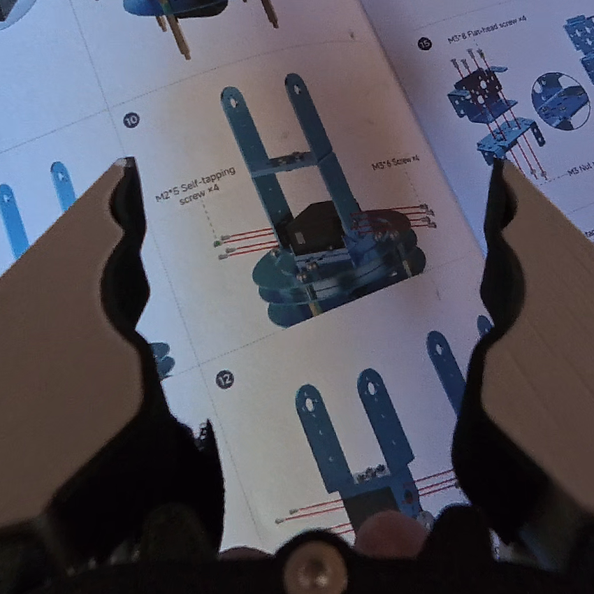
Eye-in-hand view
(1) Give me the depth of pixel x=364, y=216.
Solution: Pixel x=364, y=216 sits about 17.3 cm away.
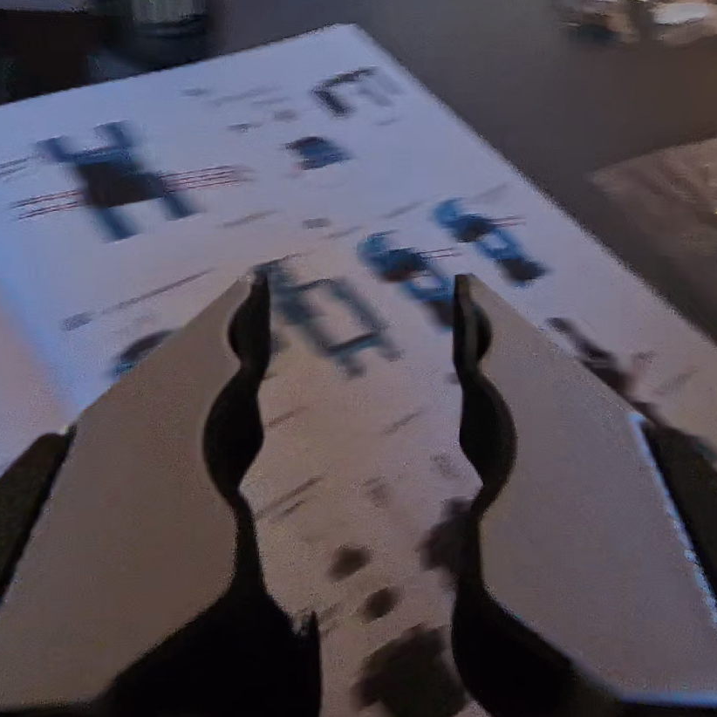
(2) Give me the depth of pixel x=51, y=118.
Solution: Pixel x=51, y=118 sits about 27.9 cm away.
